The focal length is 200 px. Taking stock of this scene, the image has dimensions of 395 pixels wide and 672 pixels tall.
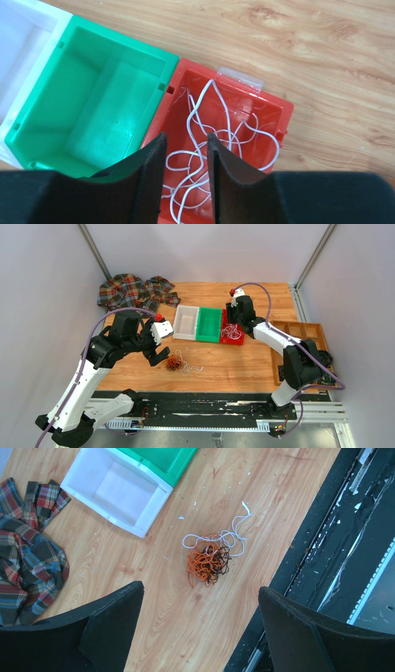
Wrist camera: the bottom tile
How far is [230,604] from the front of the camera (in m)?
0.41

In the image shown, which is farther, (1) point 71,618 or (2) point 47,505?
(2) point 47,505

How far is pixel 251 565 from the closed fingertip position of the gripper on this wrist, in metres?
0.28

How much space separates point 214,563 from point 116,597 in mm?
276

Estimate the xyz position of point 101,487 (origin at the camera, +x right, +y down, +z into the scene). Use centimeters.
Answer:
(-22.8, -17.1, 45.8)

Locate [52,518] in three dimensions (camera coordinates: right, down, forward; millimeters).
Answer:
(-357, -104, 477)

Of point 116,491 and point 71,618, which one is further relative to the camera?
point 116,491

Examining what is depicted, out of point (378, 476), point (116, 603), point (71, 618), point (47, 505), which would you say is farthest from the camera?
point (47, 505)

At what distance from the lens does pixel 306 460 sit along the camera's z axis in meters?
0.39

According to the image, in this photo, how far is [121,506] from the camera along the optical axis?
450 mm

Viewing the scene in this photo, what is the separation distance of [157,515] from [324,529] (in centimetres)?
34.1

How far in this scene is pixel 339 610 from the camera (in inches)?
14.84

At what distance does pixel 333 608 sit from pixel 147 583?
376mm

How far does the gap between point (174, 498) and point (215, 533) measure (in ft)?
0.39

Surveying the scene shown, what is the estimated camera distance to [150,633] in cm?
44.0

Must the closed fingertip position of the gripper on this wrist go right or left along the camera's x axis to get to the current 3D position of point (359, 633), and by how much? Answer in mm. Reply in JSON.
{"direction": "right", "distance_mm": 52}

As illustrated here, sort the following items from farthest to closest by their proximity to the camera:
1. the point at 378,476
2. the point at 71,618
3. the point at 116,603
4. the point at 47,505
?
the point at 47,505 → the point at 378,476 → the point at 116,603 → the point at 71,618

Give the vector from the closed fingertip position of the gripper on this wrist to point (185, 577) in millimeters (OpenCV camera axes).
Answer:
(-32, 15, 280)

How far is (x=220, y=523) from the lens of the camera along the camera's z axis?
418 mm

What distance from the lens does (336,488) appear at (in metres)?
0.39

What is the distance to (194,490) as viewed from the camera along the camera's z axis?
42.7 cm

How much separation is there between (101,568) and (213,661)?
0.32 m

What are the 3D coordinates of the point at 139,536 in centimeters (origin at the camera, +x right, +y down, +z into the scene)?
(-12.5, -5.3, 40.8)

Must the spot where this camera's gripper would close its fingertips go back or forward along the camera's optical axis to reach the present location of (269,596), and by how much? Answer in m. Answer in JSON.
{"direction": "back", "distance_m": 0.026}

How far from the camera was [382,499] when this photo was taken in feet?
1.21

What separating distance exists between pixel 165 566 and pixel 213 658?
21.7cm
